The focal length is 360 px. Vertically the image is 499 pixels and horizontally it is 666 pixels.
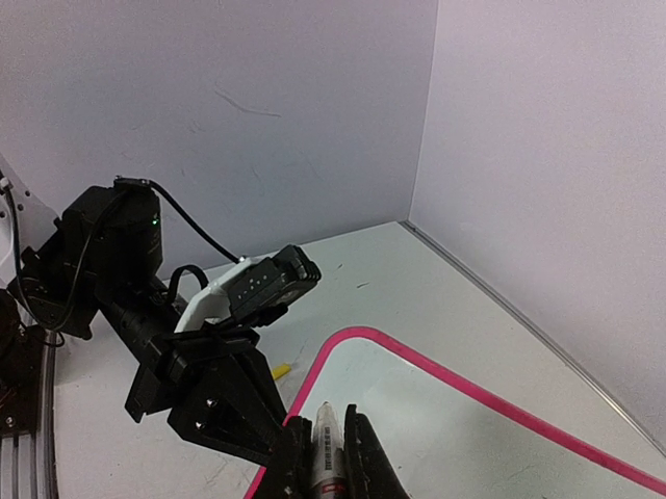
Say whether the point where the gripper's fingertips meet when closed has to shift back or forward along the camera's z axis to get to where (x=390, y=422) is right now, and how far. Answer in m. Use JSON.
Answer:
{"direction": "forward", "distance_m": 0.072}

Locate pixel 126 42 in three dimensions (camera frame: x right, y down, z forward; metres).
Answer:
(-0.276, -0.289, 0.387)

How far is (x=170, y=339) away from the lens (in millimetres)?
190

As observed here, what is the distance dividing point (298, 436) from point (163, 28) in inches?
20.82

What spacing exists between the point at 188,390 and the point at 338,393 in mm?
91

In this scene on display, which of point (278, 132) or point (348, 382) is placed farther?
point (278, 132)

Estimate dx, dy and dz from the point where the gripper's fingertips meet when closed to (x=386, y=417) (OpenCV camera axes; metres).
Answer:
(0.029, 0.034, 0.073)

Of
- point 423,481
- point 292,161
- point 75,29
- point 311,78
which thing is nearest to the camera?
point 423,481

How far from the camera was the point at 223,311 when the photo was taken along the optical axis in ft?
0.712

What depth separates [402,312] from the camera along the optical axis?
0.556 metres

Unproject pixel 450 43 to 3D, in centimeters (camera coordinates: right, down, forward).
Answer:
(23.7, -39.5, 57.7)

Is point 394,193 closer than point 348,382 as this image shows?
No

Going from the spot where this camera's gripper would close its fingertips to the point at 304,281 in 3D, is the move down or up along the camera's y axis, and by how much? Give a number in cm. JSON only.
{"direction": "up", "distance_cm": 3.4}

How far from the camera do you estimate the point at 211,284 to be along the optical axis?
0.681 ft

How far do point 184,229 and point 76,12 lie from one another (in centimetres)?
39.6

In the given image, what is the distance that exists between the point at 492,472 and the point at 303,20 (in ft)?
1.961

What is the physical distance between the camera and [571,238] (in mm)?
462

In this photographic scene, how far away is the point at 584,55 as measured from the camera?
36.0 cm

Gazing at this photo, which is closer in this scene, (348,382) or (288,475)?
(288,475)

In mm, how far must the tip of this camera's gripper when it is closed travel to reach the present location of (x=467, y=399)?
87

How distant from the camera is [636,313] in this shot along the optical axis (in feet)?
1.225

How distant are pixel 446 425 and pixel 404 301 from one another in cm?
43.1

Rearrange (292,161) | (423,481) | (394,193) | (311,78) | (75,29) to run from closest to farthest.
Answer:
(423,481) < (75,29) < (311,78) < (292,161) < (394,193)

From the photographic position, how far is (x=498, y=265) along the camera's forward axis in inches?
24.11

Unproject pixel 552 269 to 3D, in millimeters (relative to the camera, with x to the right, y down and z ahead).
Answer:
(371, 32, 507)

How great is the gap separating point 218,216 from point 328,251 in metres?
0.218

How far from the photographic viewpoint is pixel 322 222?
72.6 cm
